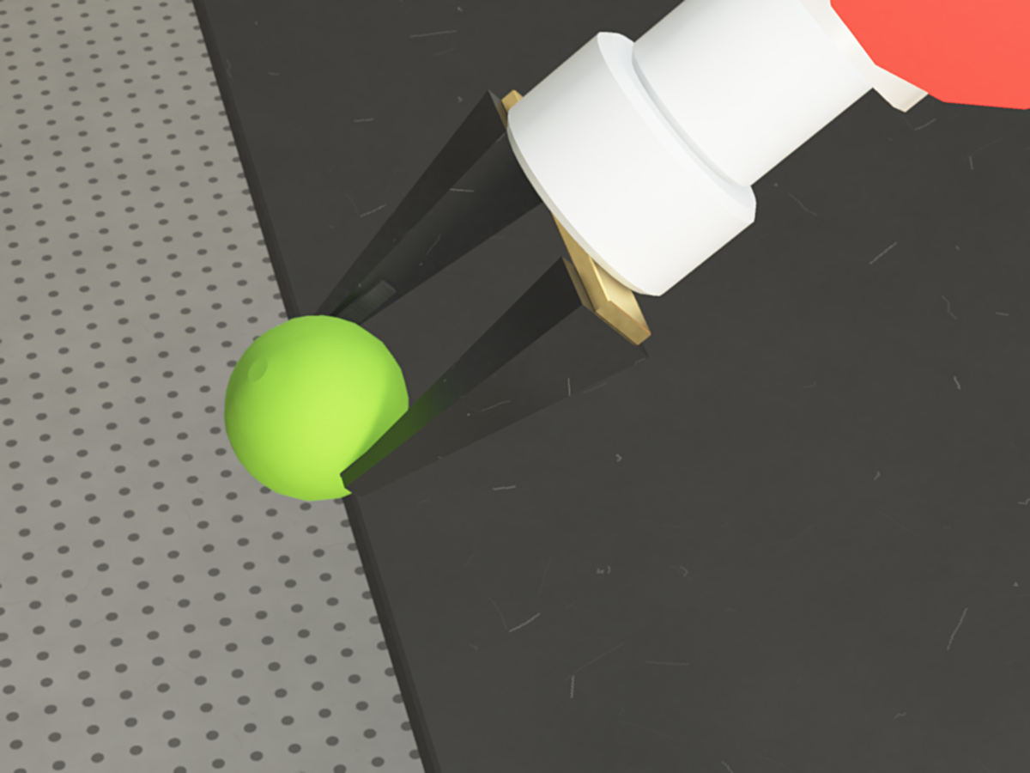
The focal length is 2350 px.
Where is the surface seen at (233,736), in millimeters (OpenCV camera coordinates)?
(-205, 254, 1705)

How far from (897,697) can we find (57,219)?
1420 millimetres

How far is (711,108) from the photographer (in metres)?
0.694

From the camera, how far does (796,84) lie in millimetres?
691

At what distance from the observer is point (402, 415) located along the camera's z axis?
2.403ft

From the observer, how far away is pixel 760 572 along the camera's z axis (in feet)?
3.214

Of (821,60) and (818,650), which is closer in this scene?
(821,60)

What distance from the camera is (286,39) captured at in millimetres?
1302

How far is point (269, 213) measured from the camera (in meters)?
1.176

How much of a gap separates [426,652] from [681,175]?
316 mm

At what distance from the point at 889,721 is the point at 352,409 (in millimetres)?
293

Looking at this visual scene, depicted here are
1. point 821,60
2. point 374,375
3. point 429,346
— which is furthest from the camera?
point 429,346

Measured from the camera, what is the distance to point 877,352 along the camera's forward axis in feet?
3.576

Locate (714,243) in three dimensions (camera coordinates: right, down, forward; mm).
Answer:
(61, -44, 717)

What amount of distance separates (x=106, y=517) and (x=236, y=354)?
22.3 cm

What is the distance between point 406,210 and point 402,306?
34.5 cm

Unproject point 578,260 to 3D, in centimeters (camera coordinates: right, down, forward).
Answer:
(1.9, -3.8, 70.9)

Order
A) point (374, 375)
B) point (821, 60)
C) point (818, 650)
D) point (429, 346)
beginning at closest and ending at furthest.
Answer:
point (821, 60), point (374, 375), point (818, 650), point (429, 346)

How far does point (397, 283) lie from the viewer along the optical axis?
0.782 m

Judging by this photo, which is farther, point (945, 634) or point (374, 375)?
point (945, 634)

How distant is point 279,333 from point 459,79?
1.768ft

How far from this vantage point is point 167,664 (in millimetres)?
1760
